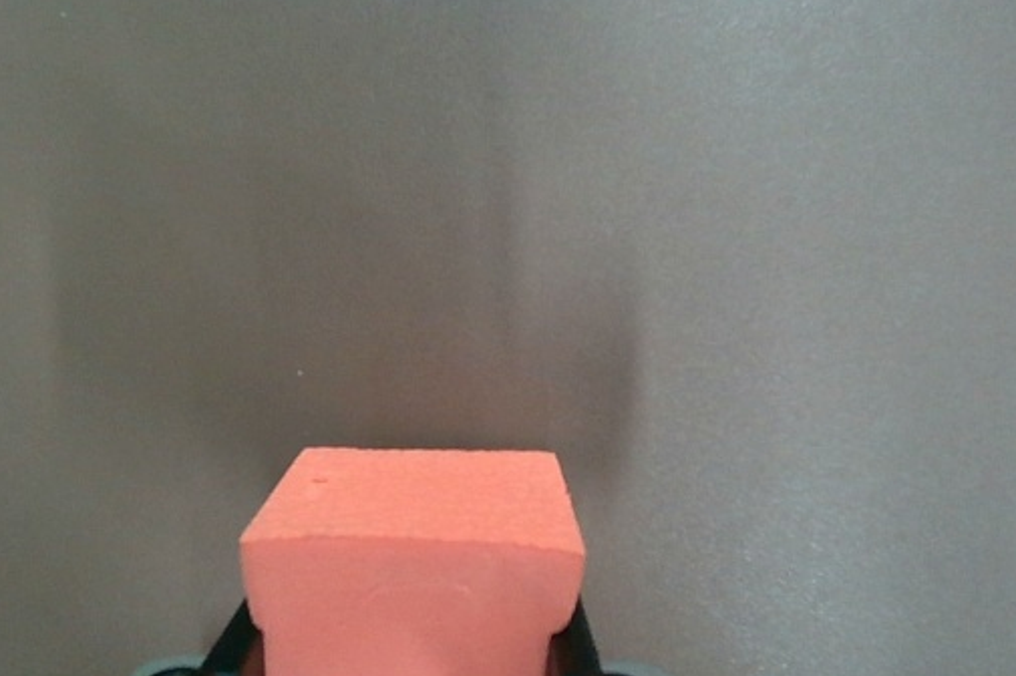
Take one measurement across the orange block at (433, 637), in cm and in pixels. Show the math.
Actual size ≈ 4.8 cm
Endpoints: (264, 637), (548, 637)
Size in the image = 548 − 264 = 284 px
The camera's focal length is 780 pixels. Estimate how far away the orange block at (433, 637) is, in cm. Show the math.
Depth = focal length × actual size ÷ size in the image = 780 × 4.8 ÷ 284 = 13.2 cm
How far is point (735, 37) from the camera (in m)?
0.176
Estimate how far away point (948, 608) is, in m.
0.180
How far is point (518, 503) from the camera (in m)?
0.146
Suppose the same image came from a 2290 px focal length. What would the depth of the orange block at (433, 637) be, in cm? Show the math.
Depth = focal length × actual size ÷ size in the image = 2290 × 4.8 ÷ 284 = 38.7 cm
